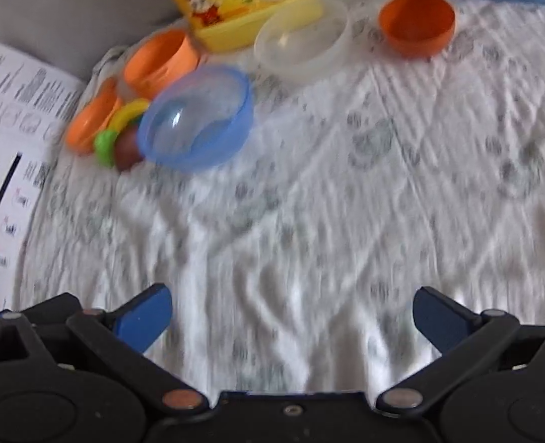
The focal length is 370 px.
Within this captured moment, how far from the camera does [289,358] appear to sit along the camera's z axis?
21.8 cm

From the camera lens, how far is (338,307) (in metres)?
0.22

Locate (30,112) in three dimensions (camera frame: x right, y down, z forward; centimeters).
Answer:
(-42.0, -17.9, 52.8)

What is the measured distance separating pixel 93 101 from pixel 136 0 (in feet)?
0.60

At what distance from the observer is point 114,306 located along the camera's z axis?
0.30m

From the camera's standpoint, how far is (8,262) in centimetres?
42.3

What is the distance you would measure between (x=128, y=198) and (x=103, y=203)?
44 mm

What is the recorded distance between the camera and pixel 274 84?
335mm

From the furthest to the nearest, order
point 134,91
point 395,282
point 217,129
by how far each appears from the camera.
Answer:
point 134,91
point 217,129
point 395,282

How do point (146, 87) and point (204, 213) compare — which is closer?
point (204, 213)

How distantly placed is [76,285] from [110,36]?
0.43 meters

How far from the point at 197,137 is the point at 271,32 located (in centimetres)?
12.2

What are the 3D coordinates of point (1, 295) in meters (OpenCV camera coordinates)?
(-0.365, 0.105, 0.401)

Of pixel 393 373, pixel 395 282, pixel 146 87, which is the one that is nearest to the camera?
pixel 393 373

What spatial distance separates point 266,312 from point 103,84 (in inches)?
17.02

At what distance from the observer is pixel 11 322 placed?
0.07 m

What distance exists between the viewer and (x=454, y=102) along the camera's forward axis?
24.9 centimetres

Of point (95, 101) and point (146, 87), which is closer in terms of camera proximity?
point (146, 87)

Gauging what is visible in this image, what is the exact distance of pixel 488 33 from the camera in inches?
10.22

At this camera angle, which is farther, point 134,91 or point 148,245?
point 134,91

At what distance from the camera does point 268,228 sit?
269mm

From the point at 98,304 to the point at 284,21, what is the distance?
0.32 metres

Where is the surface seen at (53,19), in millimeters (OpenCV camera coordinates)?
(-393, -346, 507)
